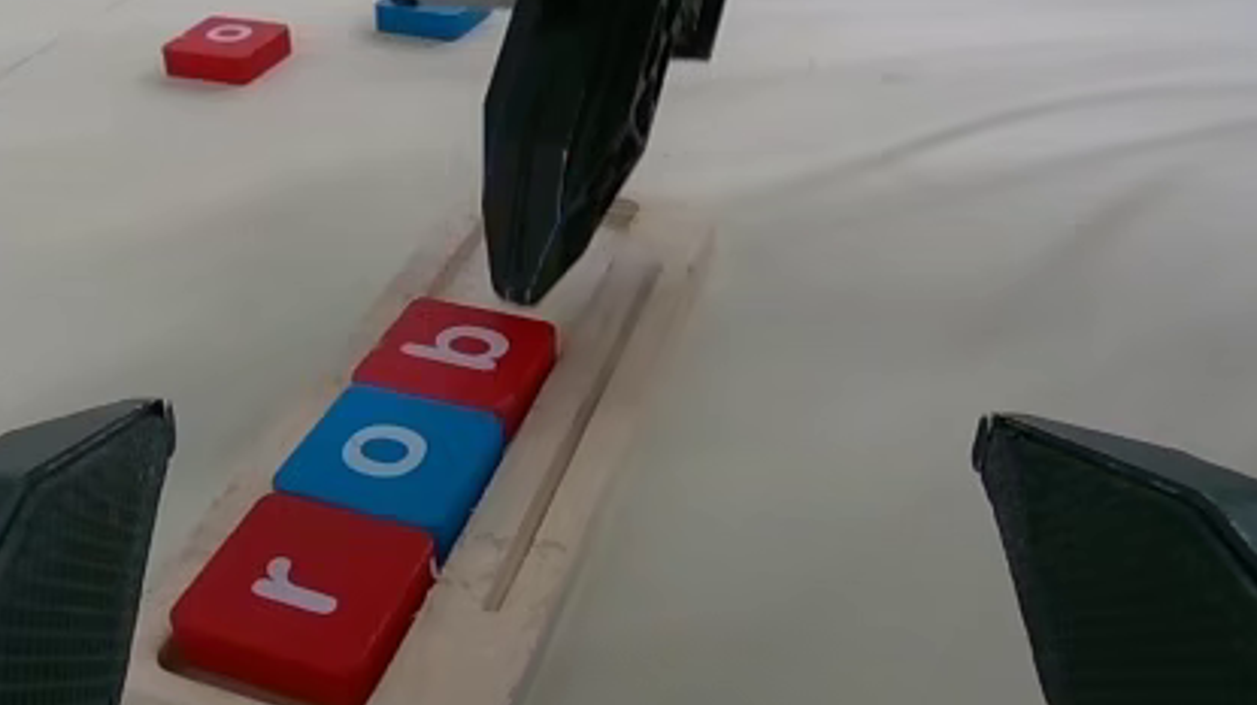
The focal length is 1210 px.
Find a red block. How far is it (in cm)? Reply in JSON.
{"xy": [301, 609], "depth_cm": 17.7}
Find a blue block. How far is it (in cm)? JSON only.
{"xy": [395, 458], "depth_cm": 20.6}
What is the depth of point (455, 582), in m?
0.19
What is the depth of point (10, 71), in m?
0.40
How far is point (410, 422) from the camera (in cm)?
21.3
